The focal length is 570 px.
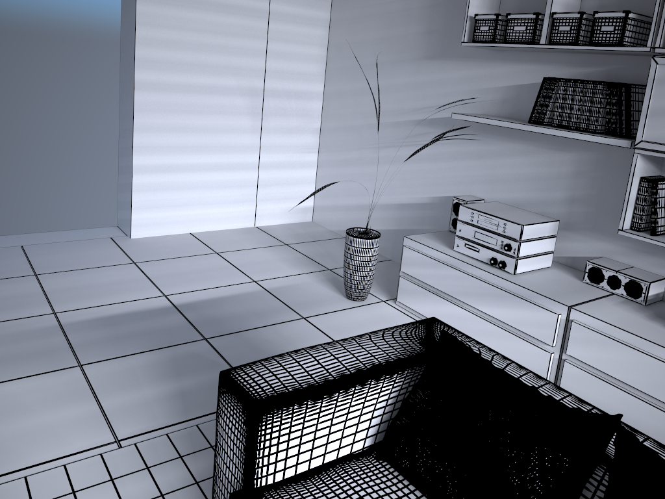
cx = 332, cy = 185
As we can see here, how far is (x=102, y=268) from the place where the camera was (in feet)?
12.3

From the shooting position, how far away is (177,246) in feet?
14.1

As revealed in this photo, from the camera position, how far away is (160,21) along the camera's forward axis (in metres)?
4.16

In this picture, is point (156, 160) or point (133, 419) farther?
point (156, 160)

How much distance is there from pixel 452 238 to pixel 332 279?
89cm

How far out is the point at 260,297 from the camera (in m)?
3.52

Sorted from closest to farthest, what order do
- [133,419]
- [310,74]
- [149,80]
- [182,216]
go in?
1. [133,419]
2. [149,80]
3. [182,216]
4. [310,74]

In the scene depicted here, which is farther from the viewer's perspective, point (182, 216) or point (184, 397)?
point (182, 216)

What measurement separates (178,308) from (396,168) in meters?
1.95

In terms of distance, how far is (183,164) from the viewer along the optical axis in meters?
4.50

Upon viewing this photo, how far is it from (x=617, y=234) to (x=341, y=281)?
1.74 m

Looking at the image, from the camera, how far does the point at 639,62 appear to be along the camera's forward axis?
2870 millimetres

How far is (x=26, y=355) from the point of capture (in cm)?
264

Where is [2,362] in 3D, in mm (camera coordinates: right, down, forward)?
(-1474, 792, 2561)

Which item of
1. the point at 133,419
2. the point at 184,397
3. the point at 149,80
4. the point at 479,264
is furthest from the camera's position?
the point at 149,80

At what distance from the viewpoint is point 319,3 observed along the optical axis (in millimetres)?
4894

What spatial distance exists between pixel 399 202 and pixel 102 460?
283 cm

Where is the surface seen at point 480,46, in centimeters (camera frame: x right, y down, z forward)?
(86, -81, 333)

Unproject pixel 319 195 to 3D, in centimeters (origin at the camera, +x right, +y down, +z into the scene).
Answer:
(-12, 9, 524)

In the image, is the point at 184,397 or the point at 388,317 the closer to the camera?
the point at 184,397

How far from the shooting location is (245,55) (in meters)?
4.60

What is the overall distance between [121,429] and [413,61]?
3046 millimetres

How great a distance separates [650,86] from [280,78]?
2.98 meters
